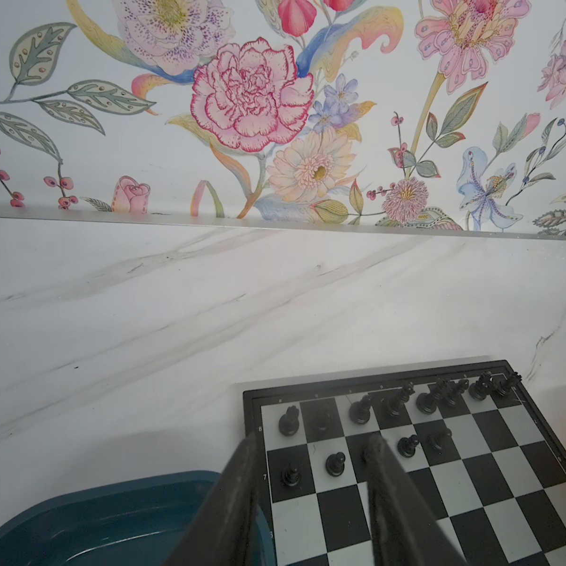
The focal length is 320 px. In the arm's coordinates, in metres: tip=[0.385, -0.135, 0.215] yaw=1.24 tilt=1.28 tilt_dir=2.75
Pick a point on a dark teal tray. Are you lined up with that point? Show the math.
Dark teal tray: at (121, 523)
Spot straight below the gripper: (260, 547)
Error right in the image ≈ -0.092 m
Error up in the image ≈ 0.016 m
Image right, in the arm's axes = (cos(yaw), sin(yaw)) = (cos(1.24), sin(1.24)) = (0.325, 0.946)
Image up, in the arm's axes = (-sin(yaw), cos(yaw)) = (-0.946, 0.325)
Move = error right * image right + error up * image up = -0.092 * (0.325, 0.946) + 0.016 * (-0.946, 0.325) = (-0.045, -0.082) m
Target = tip + move = (0.385, -0.135) + (-0.045, -0.082) = (0.340, -0.217) m
Length of the move = sqrt((-0.045)^2 + (-0.082)^2) = 0.094 m
Lined up (within 0.02 m)? 0.094 >= 0.02, so no
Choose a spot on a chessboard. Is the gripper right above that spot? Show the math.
Chessboard: at (502, 486)
Spot straight below the gripper: (260, 547)
Error right in the image ≈ 0.217 m
Error up in the image ≈ 0.051 m
Image right, in the arm's axes = (cos(yaw), sin(yaw)) = (cos(1.24), sin(1.24)) = (0.325, 0.946)
Image up, in the arm's axes = (-sin(yaw), cos(yaw)) = (-0.946, 0.325)
Move = error right * image right + error up * image up = 0.217 * (0.325, 0.946) + 0.051 * (-0.946, 0.325) = (0.022, 0.222) m
Target = tip + move = (0.385, -0.135) + (0.022, 0.222) = (0.407, 0.087) m
Length of the move = sqrt(0.022^2 + 0.222^2) = 0.223 m
Lined up (within 0.02 m)? 0.223 >= 0.02, so no
